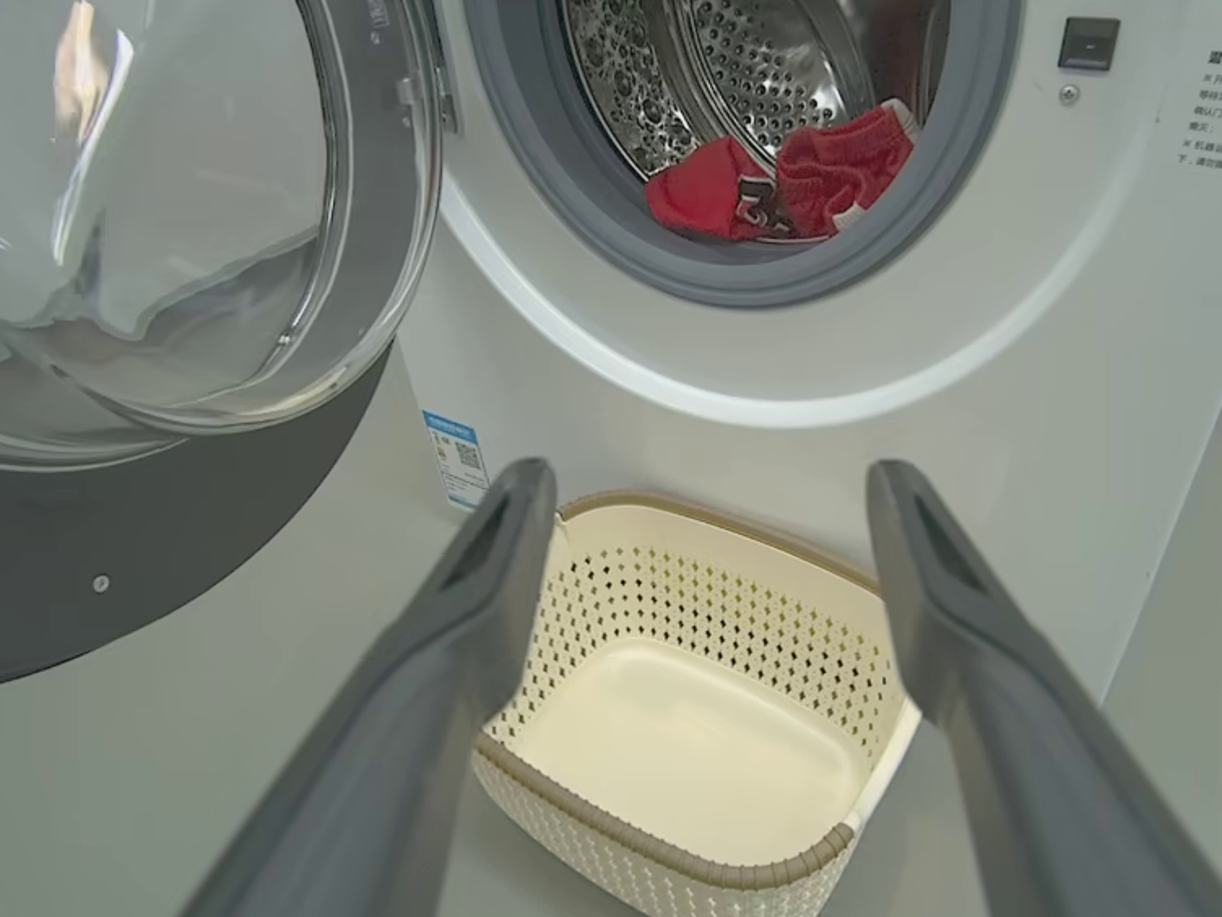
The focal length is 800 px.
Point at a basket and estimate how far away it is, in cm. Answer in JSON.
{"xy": [697, 738], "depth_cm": 54.4}
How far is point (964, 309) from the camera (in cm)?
40.5
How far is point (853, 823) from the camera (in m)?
0.358
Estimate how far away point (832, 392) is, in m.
0.469
